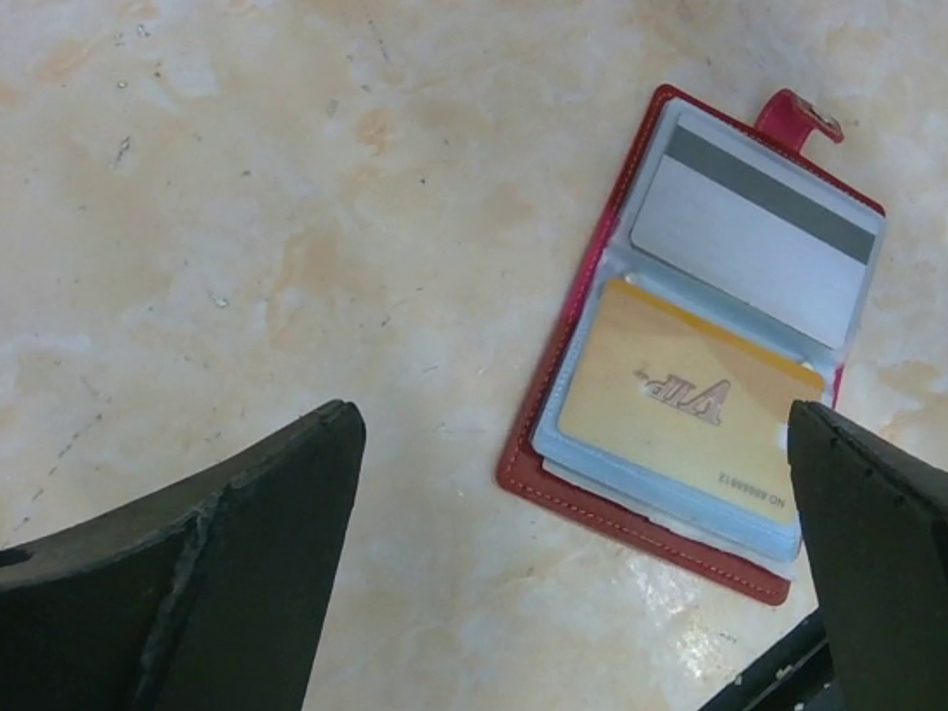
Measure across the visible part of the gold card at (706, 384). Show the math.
Actual size: about 5.2 cm
Edge pixels: (669, 476), (728, 332)
Size in the image = sqrt((728 - 669)^2 + (476 - 332)^2) = 156 px
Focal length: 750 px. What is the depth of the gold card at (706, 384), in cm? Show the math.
Depth = focal length * actual size / size in the image = 750 * 5.2 / 156 = 25.0 cm
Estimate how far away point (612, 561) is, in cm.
23.0
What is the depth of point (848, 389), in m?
0.273
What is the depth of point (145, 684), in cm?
7.5
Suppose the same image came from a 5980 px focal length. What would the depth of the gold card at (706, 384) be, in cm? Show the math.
Depth = focal length * actual size / size in the image = 5980 * 5.2 / 156 = 199.3 cm
